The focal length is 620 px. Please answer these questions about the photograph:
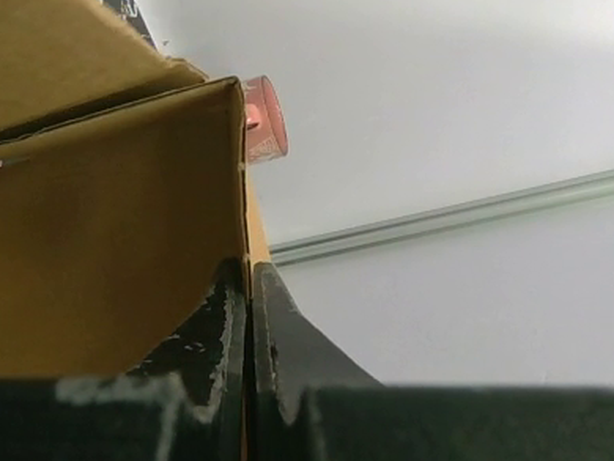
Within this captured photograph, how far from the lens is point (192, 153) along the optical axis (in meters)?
0.158

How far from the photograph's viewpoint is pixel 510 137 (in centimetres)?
81.4

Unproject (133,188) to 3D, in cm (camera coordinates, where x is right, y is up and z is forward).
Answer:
(-4.6, 1.1, 16.0)

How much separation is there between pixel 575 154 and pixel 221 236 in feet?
2.589

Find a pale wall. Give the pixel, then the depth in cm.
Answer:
(499,43), 71.9 cm

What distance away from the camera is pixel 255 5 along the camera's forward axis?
0.673 metres

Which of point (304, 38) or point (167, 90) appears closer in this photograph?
point (167, 90)

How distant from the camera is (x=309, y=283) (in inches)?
34.50

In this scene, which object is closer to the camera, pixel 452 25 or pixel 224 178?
pixel 224 178

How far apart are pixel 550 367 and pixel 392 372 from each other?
0.172 meters

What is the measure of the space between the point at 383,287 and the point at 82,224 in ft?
2.302

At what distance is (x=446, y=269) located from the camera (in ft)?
2.756

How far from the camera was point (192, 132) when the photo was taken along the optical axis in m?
0.158

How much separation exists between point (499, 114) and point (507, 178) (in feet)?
0.361

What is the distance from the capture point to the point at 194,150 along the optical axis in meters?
0.158

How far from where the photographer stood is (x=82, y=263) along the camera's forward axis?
0.160 metres

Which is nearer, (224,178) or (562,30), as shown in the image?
(224,178)

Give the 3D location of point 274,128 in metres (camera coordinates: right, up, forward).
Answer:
(-0.033, 0.102, 0.611)
